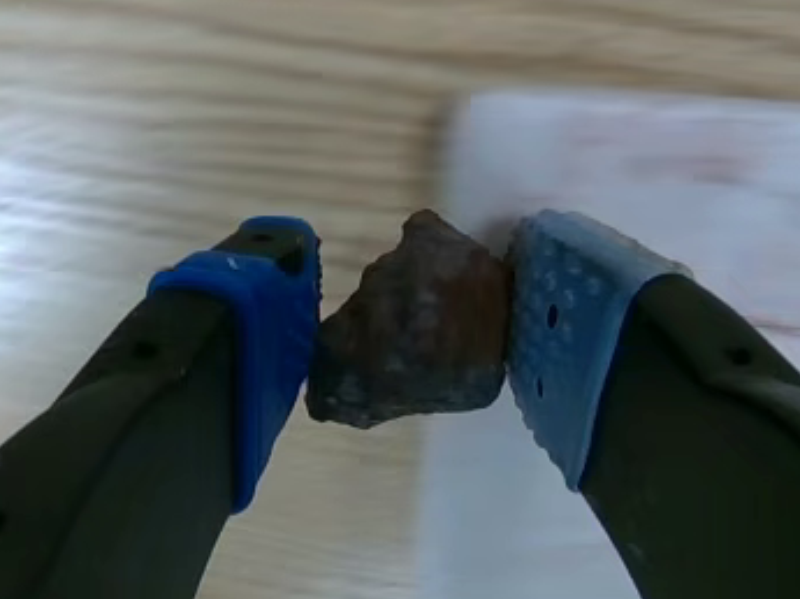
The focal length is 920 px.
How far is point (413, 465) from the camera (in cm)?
14.9
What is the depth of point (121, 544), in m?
0.084
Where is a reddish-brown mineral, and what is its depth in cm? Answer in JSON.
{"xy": [418, 340], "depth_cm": 12.8}
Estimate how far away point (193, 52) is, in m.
0.129
